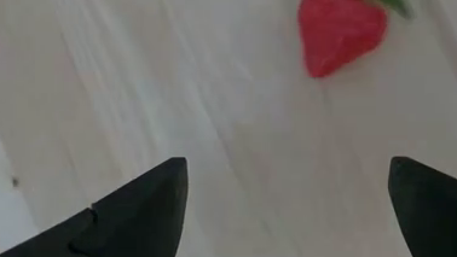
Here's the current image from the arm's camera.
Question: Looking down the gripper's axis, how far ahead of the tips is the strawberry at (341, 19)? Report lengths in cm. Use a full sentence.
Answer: The along-axis distance from the fingertips to the strawberry at (341, 19) works out to 5.3 centimetres.

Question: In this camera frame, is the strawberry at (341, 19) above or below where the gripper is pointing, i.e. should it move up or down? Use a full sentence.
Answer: To point straight at the strawberry at (341, 19), the robot's hand shifts in its camera picture up.

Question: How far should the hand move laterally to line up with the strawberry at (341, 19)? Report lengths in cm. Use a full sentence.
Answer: Measured left/right from the fingertips, the strawberry at (341, 19) sits 2.2 centimetres right.

